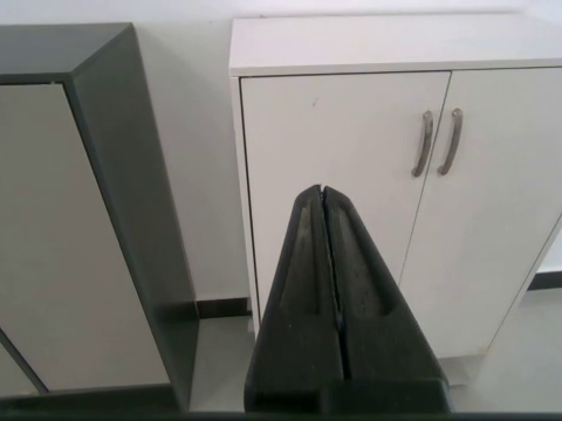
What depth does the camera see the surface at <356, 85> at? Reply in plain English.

Approximately 502 mm.

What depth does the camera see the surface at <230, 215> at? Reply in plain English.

Approximately 989 mm.

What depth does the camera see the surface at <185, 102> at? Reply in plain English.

Approximately 807 mm.

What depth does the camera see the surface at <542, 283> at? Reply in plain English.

Approximately 1294 mm.

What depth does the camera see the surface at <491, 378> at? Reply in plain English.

Approximately 1073 mm.

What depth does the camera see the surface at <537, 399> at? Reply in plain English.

Approximately 1039 mm.

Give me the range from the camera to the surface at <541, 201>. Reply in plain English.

675 mm or so.

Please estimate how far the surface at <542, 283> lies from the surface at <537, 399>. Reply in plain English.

Around 418 mm, point to point.

